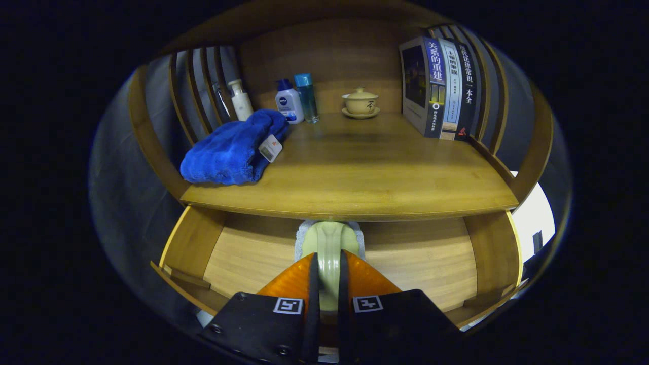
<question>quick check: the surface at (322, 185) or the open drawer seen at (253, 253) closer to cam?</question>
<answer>the surface at (322, 185)</answer>
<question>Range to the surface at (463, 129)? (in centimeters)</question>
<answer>22 centimeters</answer>
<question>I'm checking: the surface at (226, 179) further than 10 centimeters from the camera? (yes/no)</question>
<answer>yes</answer>
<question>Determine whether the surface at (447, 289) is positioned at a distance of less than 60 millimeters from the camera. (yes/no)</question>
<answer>no</answer>
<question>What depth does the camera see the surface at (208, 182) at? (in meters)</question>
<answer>0.24 meters</answer>
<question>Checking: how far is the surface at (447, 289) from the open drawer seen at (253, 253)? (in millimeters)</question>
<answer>330 millimeters</answer>
